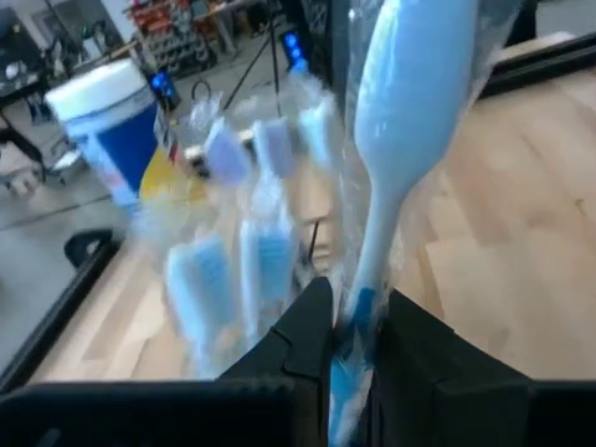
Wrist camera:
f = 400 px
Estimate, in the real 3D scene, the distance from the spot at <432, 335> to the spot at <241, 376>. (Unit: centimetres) about 3.5 cm
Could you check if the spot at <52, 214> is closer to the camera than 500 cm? yes
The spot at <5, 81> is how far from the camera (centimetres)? about 355.9 cm
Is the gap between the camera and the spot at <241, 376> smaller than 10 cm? yes
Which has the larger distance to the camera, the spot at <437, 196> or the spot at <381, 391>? the spot at <437, 196>
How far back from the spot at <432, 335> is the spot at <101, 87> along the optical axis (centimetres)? about 37.9 cm
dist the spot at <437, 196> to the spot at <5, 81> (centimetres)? about 429.9 cm
